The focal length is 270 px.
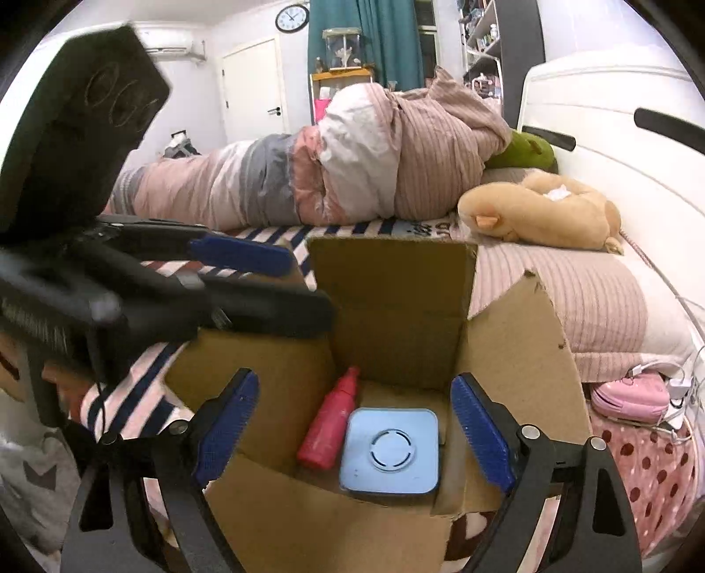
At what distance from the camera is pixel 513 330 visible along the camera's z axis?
0.147 meters

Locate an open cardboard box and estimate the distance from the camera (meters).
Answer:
(396, 300), 0.216 meters

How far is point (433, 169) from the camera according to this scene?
0.513 meters

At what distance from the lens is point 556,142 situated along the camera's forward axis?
0.632 meters

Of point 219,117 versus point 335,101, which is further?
point 219,117

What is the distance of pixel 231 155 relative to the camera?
2.002 ft

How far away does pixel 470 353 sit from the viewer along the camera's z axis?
6.84 inches

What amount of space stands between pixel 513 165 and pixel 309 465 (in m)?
0.822

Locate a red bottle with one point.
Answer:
(328, 423)

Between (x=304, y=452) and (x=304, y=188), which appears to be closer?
(x=304, y=452)

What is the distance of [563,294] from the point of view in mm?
242

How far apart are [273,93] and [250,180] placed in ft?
9.429

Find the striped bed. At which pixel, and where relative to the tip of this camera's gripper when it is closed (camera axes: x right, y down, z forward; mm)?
[273,233], offset (-203, -207, 533)

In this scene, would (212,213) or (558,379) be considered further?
(212,213)

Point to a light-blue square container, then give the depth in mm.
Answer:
(389, 454), 198 mm

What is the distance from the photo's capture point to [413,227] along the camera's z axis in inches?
24.77

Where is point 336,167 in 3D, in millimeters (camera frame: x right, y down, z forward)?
(-33, -284, 533)

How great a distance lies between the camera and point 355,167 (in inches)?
20.55

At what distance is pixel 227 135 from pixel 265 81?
0.904 m

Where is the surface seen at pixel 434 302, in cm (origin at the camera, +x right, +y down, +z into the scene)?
(6.4, 0.1, 20.5)

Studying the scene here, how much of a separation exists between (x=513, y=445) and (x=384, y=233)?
1.933 feet
